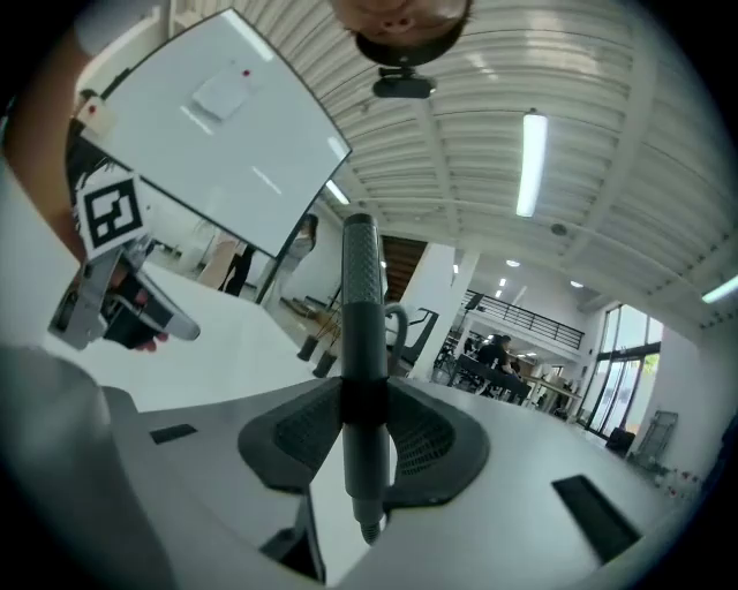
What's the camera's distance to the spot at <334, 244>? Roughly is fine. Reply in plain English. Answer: The distance from the camera to the spot at <334, 244> comes out to 5.0 metres.
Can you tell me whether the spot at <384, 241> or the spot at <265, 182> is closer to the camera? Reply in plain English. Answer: Between the spot at <384, 241> and the spot at <265, 182>, the lens is nearest to the spot at <265, 182>.
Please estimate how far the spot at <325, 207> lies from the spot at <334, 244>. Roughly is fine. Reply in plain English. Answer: From the spot at <325, 207> to the spot at <334, 244> it is 1.1 metres.
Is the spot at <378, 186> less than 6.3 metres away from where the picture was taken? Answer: Yes.
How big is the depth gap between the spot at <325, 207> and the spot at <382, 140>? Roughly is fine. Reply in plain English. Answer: Behind the spot at <382, 140>, at a greater camera distance, sits the spot at <325, 207>, by 2.2 metres.
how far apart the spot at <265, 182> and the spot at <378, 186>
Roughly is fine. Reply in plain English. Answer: Measured point to point, the spot at <265, 182> and the spot at <378, 186> are 2.8 metres apart.
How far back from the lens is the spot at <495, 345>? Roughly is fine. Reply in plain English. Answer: Looking through the camera, the spot at <495, 345> is about 2.6 metres away.
